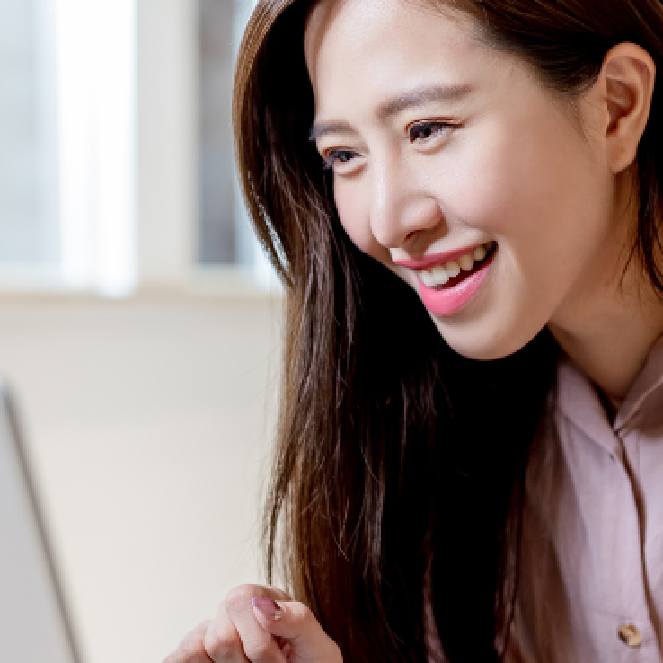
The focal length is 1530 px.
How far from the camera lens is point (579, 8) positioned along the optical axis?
1053mm

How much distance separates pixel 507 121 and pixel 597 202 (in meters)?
0.12

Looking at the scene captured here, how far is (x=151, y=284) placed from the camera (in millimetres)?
3696

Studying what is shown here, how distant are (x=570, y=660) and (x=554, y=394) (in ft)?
0.69

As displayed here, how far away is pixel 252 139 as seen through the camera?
3.99 ft

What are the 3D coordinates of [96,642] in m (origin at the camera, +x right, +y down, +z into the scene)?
(-0.53, 0.71, 3.50)

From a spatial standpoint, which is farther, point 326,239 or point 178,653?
point 326,239

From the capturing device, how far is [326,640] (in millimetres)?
1017

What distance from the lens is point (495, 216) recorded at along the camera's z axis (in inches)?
40.9

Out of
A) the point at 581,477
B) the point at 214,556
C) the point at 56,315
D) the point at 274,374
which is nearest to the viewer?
the point at 581,477

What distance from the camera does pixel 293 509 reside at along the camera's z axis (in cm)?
120

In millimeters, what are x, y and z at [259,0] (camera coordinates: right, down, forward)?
(-52, -243, 1139)

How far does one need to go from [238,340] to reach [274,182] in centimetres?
302

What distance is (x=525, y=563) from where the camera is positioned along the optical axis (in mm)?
1199

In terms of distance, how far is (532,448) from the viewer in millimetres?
1223

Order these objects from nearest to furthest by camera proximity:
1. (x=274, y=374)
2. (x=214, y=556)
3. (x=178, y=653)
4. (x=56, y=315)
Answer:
(x=178, y=653) → (x=274, y=374) → (x=56, y=315) → (x=214, y=556)

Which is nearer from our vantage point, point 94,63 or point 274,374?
point 274,374

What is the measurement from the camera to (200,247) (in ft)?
14.1

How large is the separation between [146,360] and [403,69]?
2779 millimetres

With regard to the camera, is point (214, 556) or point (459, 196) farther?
point (214, 556)

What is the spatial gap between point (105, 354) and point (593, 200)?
2.57 meters

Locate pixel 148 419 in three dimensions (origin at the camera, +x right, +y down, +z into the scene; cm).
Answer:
(-44, 22, 377)

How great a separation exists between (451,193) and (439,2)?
13cm
